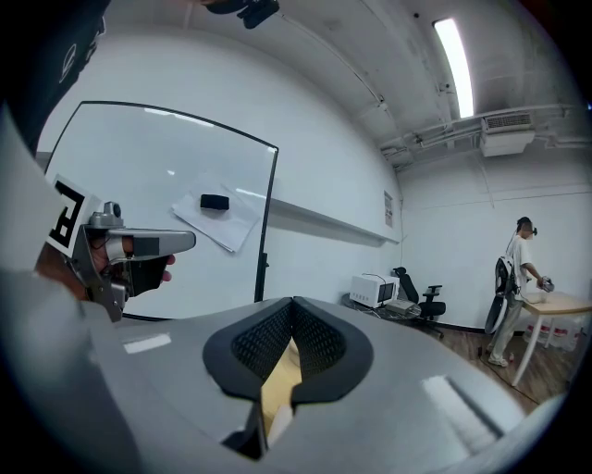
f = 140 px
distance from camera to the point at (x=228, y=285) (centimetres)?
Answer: About 55.1 centimetres
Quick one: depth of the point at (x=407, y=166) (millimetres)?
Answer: About 2145 millimetres
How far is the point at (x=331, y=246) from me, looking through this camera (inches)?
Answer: About 53.4 inches
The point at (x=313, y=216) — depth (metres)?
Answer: About 1.190 metres
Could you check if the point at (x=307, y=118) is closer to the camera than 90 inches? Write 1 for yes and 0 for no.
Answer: 1
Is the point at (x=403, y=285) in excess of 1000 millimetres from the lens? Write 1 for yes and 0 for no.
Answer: 1
